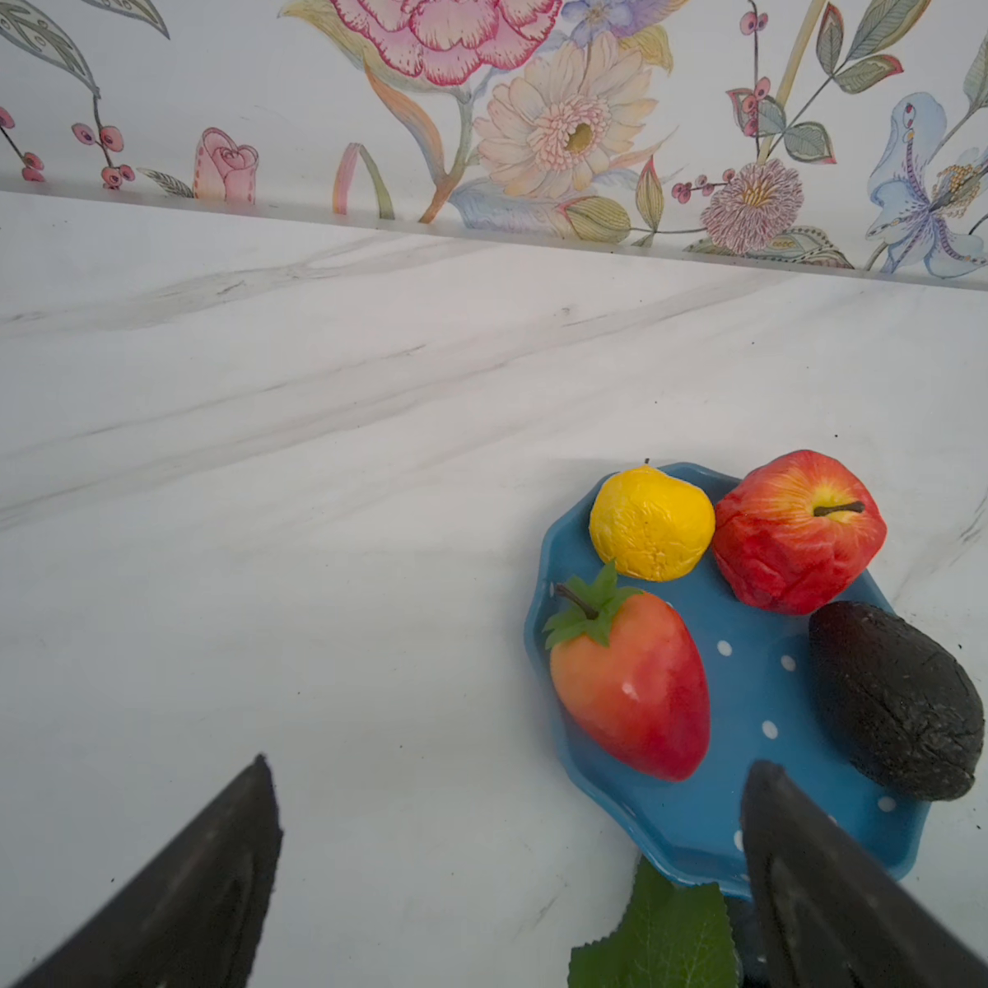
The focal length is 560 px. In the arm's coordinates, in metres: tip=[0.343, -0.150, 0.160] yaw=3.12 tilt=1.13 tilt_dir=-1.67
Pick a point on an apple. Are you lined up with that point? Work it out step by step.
Apple: at (802, 529)
Going straight down, the gripper lands at: (444, 874)
Offset right in the picture: about 0.141 m
Offset up in the picture: about 0.114 m
Picture right, in the arm's axes = (cos(yaw), sin(yaw)) = (cos(3.12), sin(3.12)) = (-1.000, 0.022)
Picture up, in the arm's axes = (-sin(yaw), cos(yaw)) = (-0.022, -1.000)
Move = offset right * picture right + offset up * picture up = 0.141 * (-1.000, 0.022) + 0.114 * (-0.022, -1.000) = (-0.144, -0.111) m
Goal = tip + move = (0.343, -0.150) + (-0.144, -0.111) = (0.199, -0.261) m
Distance to move = sqrt((-0.144)^2 + (-0.111)^2) = 0.182 m
Lined up (within 0.02 m)? 0.182 >= 0.02, so no
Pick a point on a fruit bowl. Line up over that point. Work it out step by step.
Fruit bowl: at (681, 817)
Going straight down, the gripper lands at: (444, 874)
Offset right in the picture: about 0.095 m
Offset up in the picture: about 0.019 m
Picture right, in the arm's axes = (cos(yaw), sin(yaw)) = (cos(3.12), sin(3.12)) = (-1.000, 0.022)
Picture up, in the arm's axes = (-sin(yaw), cos(yaw)) = (-0.022, -1.000)
Move = offset right * picture right + offset up * picture up = 0.095 * (-1.000, 0.022) + 0.019 * (-0.022, -1.000) = (-0.095, -0.017) m
Goal = tip + move = (0.343, -0.150) + (-0.095, -0.017) = (0.248, -0.167) m
Distance to move = sqrt((-0.095)^2 + (-0.017)^2) = 0.097 m
Lined up to begin with (within 0.02 m)? 0.097 >= 0.02, so no
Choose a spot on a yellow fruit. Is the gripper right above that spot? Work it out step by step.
Yellow fruit: at (654, 519)
Going straight down, the gripper lands at: (444, 874)
Offset right in the picture: about 0.079 m
Offset up in the picture: about 0.121 m
Picture right, in the arm's axes = (cos(yaw), sin(yaw)) = (cos(3.12), sin(3.12)) = (-1.000, 0.022)
Picture up, in the arm's axes = (-sin(yaw), cos(yaw)) = (-0.022, -1.000)
Move = offset right * picture right + offset up * picture up = 0.079 * (-1.000, 0.022) + 0.121 * (-0.022, -1.000) = (-0.082, -0.119) m
Goal = tip + move = (0.343, -0.150) + (-0.082, -0.119) = (0.261, -0.269) m
Distance to move = sqrt((-0.082)^2 + (-0.119)^2) = 0.145 m
Lined up (within 0.02 m)? 0.145 >= 0.02, so no
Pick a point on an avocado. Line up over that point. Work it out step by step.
Avocado: at (895, 691)
Going straight down, the gripper lands at: (444, 874)
Offset right in the picture: about 0.168 m
Offset up in the picture: about 0.055 m
Picture right, in the arm's axes = (cos(yaw), sin(yaw)) = (cos(3.12), sin(3.12)) = (-1.000, 0.022)
Picture up, in the arm's axes = (-sin(yaw), cos(yaw)) = (-0.022, -1.000)
Move = offset right * picture right + offset up * picture up = 0.168 * (-1.000, 0.022) + 0.055 * (-0.022, -1.000) = (-0.169, -0.051) m
Goal = tip + move = (0.343, -0.150) + (-0.169, -0.051) = (0.174, -0.201) m
Distance to move = sqrt((-0.169)^2 + (-0.051)^2) = 0.177 m
Lined up to begin with (within 0.02 m)? 0.177 >= 0.02, so no
